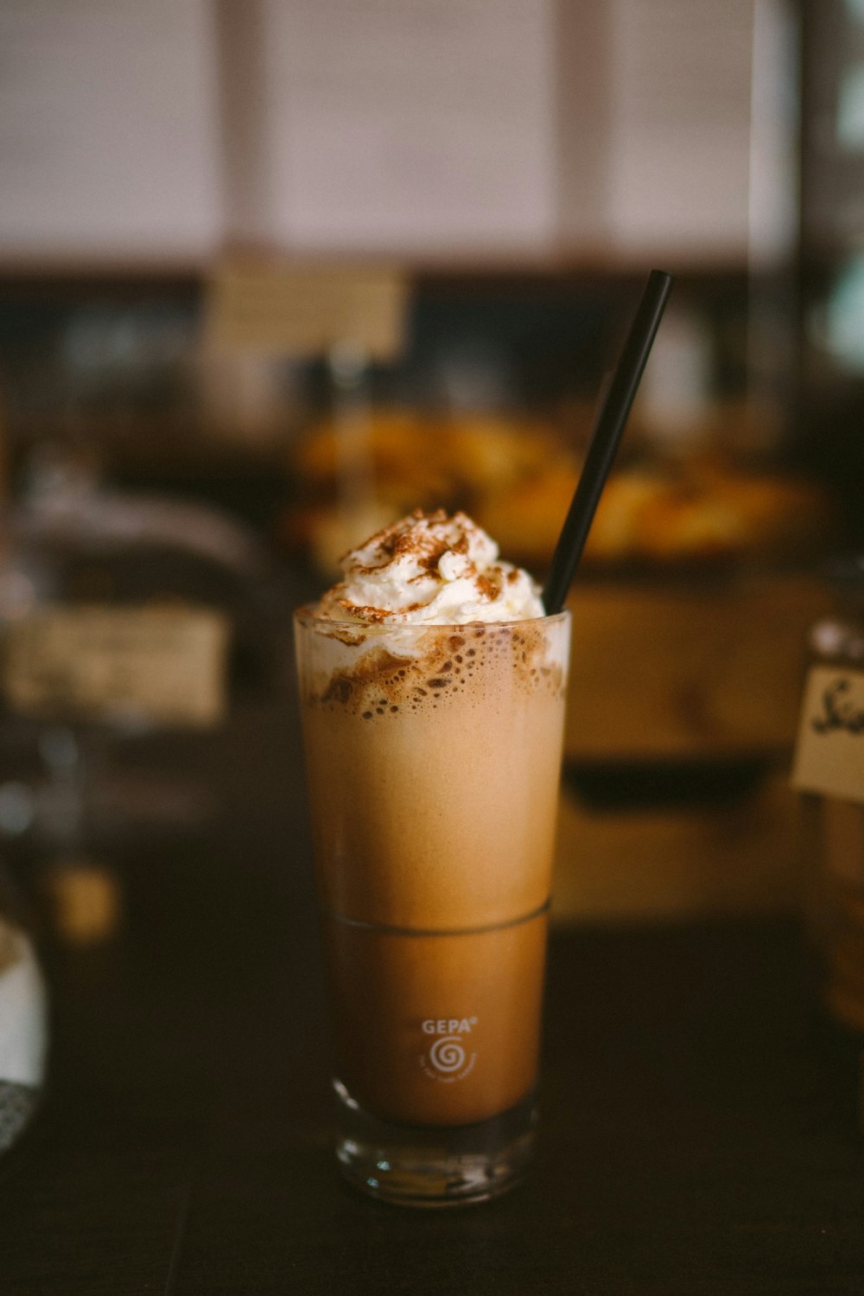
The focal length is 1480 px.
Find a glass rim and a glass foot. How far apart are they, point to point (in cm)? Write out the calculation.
Glass rim: pixel (390, 626), depth ≈ 38.7 cm
Glass foot: pixel (434, 1155), depth ≈ 40.7 cm
Gap in the image plane ≈ 14.6 cm
Depth gap = 40.7 - 38.7 = 2.0 cm
Total distance = √(gap in the image plane² + depth gap²) = √(14.6² + 2.0²) = 14.7 cm
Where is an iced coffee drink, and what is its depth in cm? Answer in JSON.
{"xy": [431, 849], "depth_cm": 39.9}
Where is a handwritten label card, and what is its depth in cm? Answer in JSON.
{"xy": [308, 308], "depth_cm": 66.1}
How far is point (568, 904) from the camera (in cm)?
59.4
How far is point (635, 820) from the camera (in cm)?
59.6
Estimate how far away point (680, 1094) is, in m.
0.455
